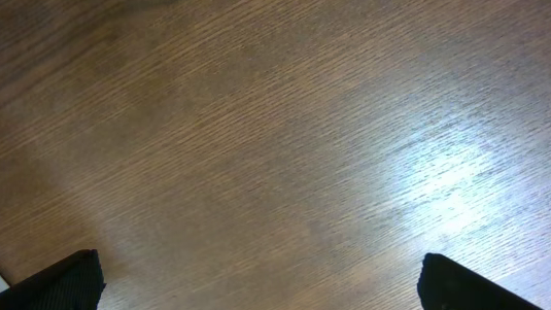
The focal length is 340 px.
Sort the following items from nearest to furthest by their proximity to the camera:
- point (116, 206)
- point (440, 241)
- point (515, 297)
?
point (515, 297), point (116, 206), point (440, 241)

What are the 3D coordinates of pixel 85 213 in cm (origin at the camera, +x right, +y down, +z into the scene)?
(-13.5, 4.2, 23.1)

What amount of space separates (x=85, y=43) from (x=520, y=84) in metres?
0.281

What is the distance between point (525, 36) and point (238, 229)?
0.744 ft

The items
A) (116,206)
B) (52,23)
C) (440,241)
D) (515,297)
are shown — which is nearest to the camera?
(515,297)

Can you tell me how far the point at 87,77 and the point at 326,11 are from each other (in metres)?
0.157

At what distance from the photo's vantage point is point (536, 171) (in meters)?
0.243

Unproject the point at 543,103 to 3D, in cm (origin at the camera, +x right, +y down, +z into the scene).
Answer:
(17.8, -3.4, 23.0)

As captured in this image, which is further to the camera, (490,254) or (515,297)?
(490,254)

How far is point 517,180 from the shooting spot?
0.803ft

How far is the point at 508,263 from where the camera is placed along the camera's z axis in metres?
0.264

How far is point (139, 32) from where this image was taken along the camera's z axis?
20.0 cm

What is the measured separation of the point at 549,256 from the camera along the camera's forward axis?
264mm

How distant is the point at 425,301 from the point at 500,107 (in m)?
0.186

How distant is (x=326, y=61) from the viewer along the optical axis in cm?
21.3

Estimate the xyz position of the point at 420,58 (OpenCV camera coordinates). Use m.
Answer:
(0.092, -0.062, 0.216)

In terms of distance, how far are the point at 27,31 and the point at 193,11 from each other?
104 mm

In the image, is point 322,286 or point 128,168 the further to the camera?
point 322,286

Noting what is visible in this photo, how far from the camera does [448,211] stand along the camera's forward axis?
0.248m

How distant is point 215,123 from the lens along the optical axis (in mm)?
219

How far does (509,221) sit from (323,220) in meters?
0.137

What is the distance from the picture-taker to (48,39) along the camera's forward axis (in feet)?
0.648

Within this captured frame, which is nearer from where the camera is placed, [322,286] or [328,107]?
[328,107]
